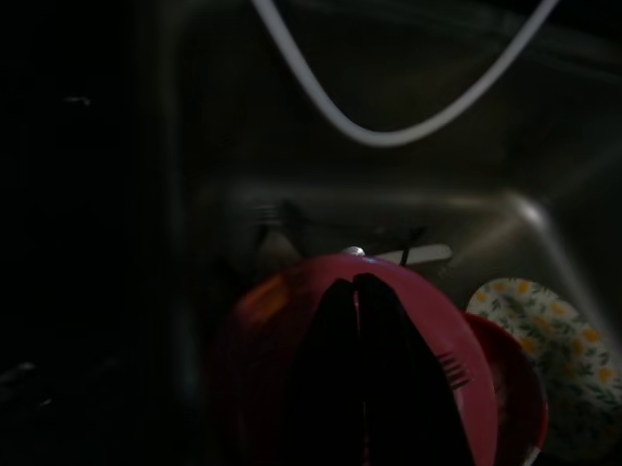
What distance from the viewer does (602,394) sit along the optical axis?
1.378 ft

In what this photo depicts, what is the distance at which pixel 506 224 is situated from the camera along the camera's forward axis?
513 millimetres

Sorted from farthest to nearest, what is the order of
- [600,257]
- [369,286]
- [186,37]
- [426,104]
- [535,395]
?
[600,257]
[426,104]
[535,395]
[186,37]
[369,286]

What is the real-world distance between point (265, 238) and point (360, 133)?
124mm

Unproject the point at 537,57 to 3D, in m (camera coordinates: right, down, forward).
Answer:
(0.198, -0.154, 0.349)

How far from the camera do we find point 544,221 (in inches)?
20.30

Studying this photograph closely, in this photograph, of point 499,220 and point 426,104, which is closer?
point 426,104

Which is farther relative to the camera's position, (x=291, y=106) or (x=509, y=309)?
(x=509, y=309)

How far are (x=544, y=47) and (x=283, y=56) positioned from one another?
0.769 ft

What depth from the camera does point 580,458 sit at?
0.378m

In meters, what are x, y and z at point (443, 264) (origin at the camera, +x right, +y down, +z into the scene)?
(0.146, 0.035, 0.442)

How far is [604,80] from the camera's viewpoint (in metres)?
0.393

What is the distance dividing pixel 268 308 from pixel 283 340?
24 mm

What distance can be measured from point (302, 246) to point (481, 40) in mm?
229

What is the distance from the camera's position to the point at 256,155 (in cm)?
35.1

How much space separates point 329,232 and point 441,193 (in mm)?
174

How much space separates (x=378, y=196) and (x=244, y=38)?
0.796 feet

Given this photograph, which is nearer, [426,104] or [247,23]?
[247,23]

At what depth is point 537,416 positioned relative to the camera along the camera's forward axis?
281mm

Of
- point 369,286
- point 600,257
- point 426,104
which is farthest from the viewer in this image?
point 600,257

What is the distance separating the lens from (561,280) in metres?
0.485

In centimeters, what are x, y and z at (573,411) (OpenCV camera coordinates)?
(26.5, 18.1, 40.3)

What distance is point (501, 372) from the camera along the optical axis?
1.014ft
